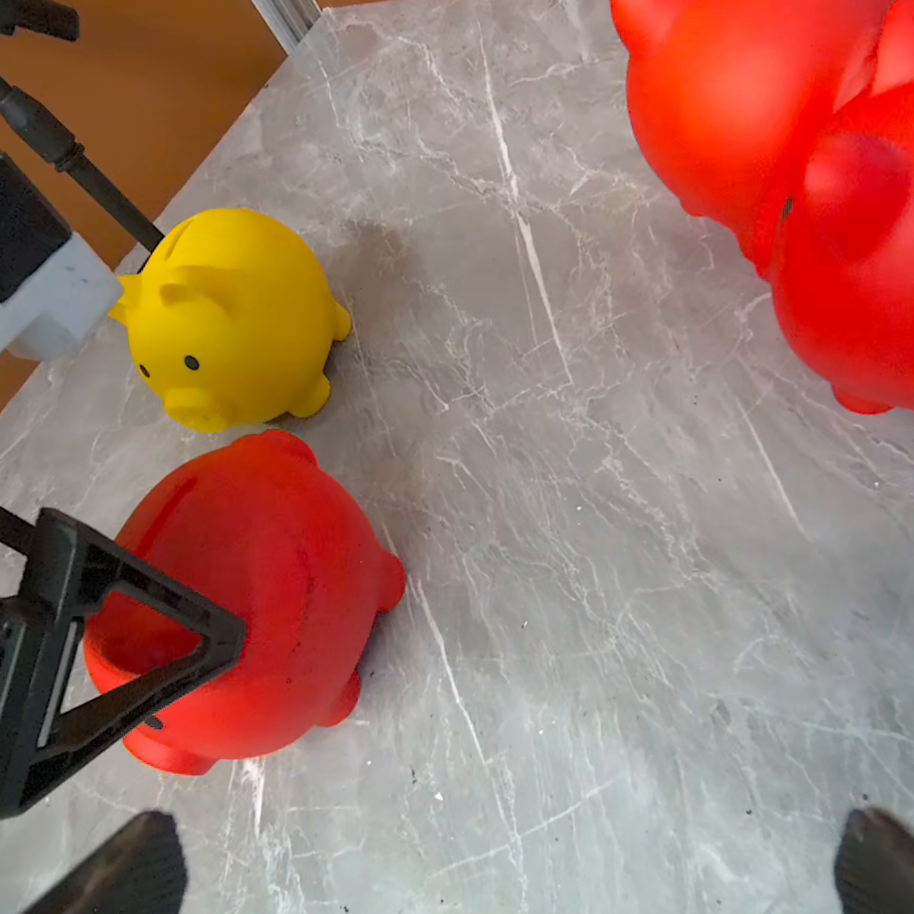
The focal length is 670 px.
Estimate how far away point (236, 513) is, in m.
0.238
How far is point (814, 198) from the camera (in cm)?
18.7
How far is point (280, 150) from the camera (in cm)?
58.0
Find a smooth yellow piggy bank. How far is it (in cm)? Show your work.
Pixel: (234, 321)
Edges: (144, 376), (323, 275)
Size in pixels = √((323 − 144)² + (376 − 275)²) = 206 px
Actual size ≈ 10.5 cm
Distance from the camera = focal length × actual size / size in pixels = 670 × 10.5 / 206 = 34.2 cm
